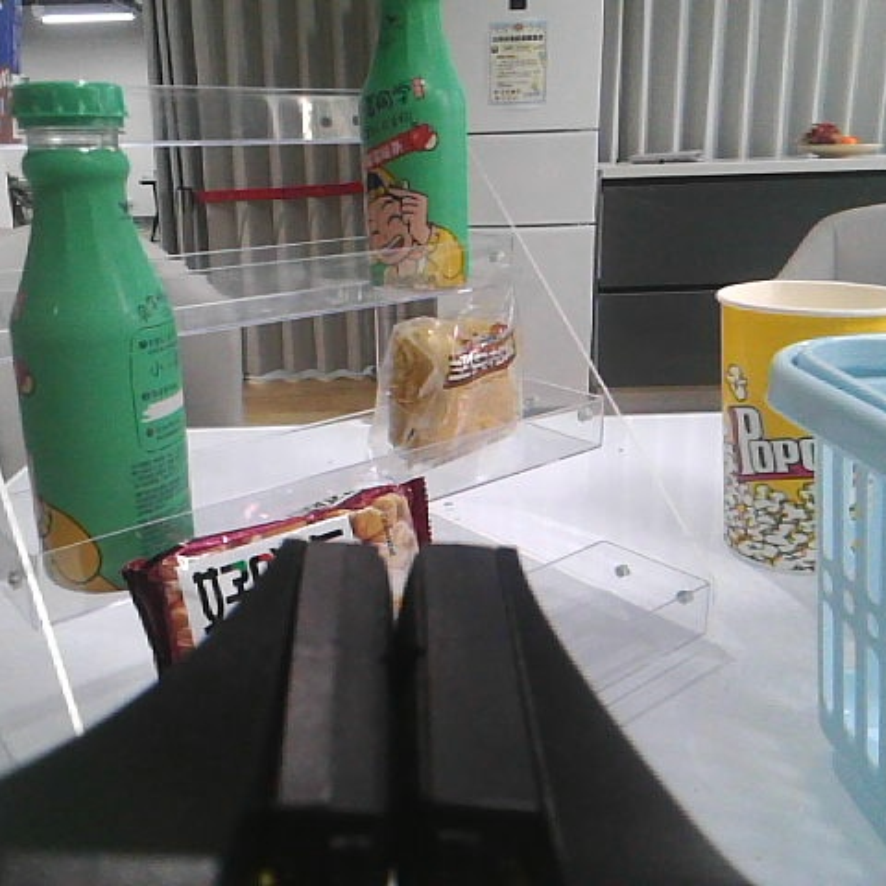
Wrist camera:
[request] In the picture, would the green plastic bottle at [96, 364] be moved right or left to get to the popcorn cup?
a) right
b) left
[reply] a
[request] The popcorn cup stays put; to reach it, must the green plastic bottle move farther from the camera or closer to it?
a) farther
b) closer
[reply] a
